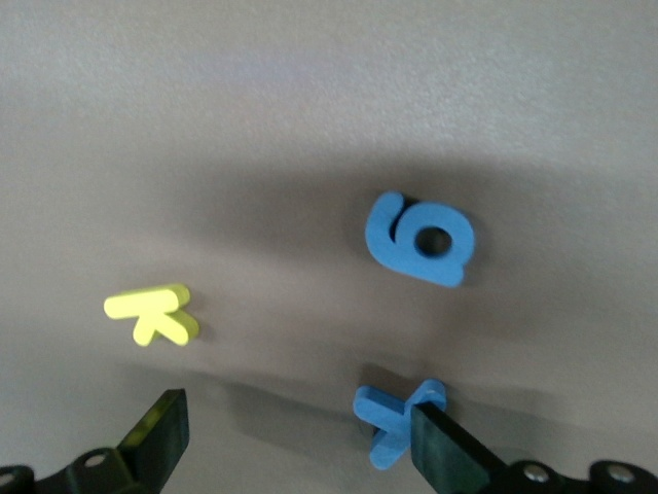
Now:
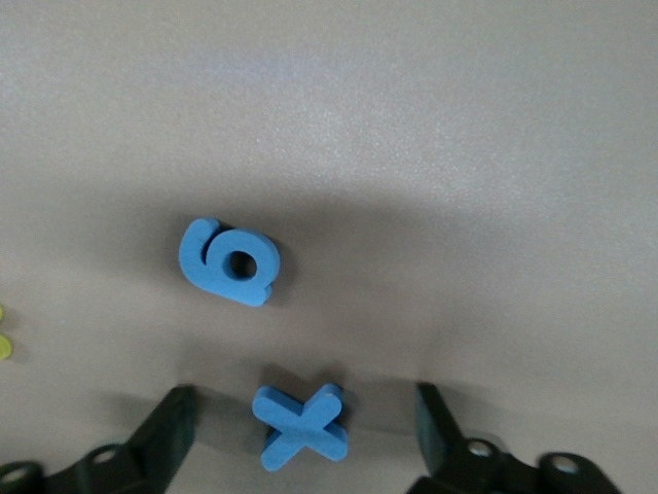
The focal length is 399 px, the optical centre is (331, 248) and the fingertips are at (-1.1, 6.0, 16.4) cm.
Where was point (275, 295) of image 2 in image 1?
[469, 275]
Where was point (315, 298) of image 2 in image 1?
[513, 278]
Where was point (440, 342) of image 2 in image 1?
out of view
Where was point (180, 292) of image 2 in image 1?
[361, 273]
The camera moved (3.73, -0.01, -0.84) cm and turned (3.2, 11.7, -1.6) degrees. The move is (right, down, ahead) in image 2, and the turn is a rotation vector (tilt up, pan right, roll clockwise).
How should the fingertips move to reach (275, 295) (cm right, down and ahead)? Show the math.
Match in image 1: (469, 275)
Lens distortion: small
Corrected for the turn = (469, 275) rotated by (-3.2, -11.7, 1.6) degrees = (382, 298)
Shift in x = 382 - 275 = 107 px
Pixels from centre = 382 - 331 = 51 px
Depth = (focal length * move right - pixels from centre * move ahead) / shift = (399 * 3.73 - 51 * (-0.84)) / 107 = (1488.27 - (-42.84)) / 107 = 1531.11 / 107 = 14.3 cm
Right of the camera = (x - centre x) * depth / focal length = (275 - 331) * 14.3 / 399 = -2.0 cm
Down from the camera = (y - centre y) * depth / focal length = (295 - 248) * 14.3 / 399 = 1.7 cm
From the fingertips = (right, down, depth) - fingertips = (-2.0, 1.7, 14.3) - (-1.1, 6.0, 16.4) = (-0.9, -4.3, -2.1) cm
Between the fingers? no
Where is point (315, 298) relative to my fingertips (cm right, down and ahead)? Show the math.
Match in image 1: (513, 278)
Lens distortion: small
Corrected for the turn = (513, 278) rotated by (-3.2, -11.7, 1.6) degrees = (421, 302)
Shift in x = 421 - 315 = 106 px
Pixels from centre = 421 - 331 = 90 px
Depth = (focal length * move right - pixels from centre * move ahead) / shift = (399 * 3.73 - 90 * (-0.84)) / 106 = (1488.27 - (-75.6)) / 106 = 1563.87 / 106 = 14.8 cm
Right of the camera = (x - centre x) * depth / focal length = (315 - 331) * 14.8 / 399 = -0.6 cm
Down from the camera = (y - centre y) * depth / focal length = (298 - 248) * 14.8 / 399 = 1.9 cm
From the fingertips = (right, down, depth) - fingertips = (-0.6, 1.9, 14.8) - (-1.1, 6.0, 16.4) = (0.5, -4.1, -1.6) cm
Between the fingers? no
